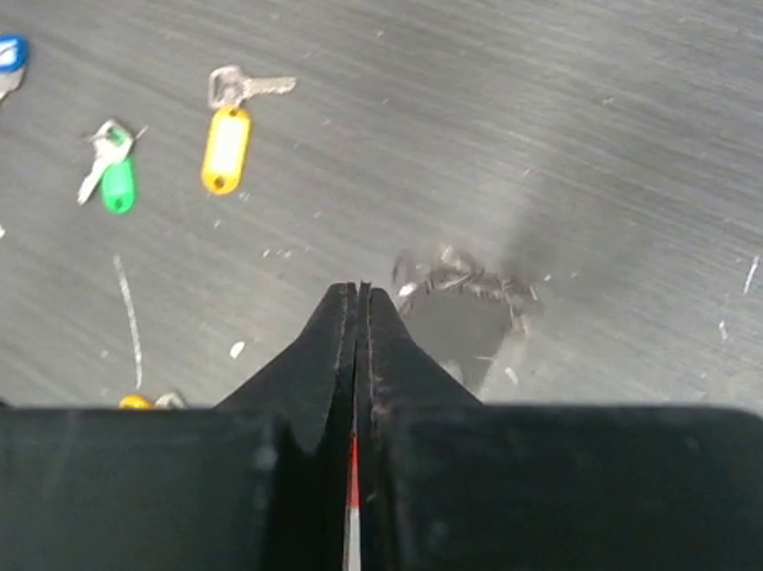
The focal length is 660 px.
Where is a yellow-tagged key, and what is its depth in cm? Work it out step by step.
Pixel: (231, 123)
Edge pixels: (218, 194), (234, 106)
Apparent size = sqrt((234 - 218)^2 + (194 - 106)^2) = 89 px
Physical size: about 4.9 cm
Depth = focal length * physical size / apparent size = 660 * 4.9 / 89 = 36.3 cm
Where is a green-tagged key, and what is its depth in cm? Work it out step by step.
Pixel: (118, 179)
Edge pixels: (115, 164), (121, 212)
Apparent size = sqrt((121 - 115)^2 + (212 - 164)^2) = 48 px
Physical size: about 2.9 cm
Depth = focal length * physical size / apparent size = 660 * 2.9 / 48 = 39.9 cm
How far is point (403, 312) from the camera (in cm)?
33.7
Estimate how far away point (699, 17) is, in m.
0.289
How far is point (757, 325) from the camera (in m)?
0.283
